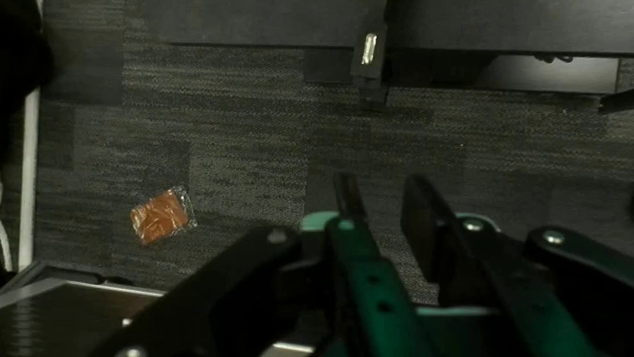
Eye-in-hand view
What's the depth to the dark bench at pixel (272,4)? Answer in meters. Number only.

0.337

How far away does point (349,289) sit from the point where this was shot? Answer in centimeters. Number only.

9.2

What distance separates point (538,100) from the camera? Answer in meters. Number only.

1.022

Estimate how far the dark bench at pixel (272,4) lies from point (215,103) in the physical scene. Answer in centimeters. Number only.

86.6

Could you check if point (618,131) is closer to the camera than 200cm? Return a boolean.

True

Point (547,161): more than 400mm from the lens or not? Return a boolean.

True

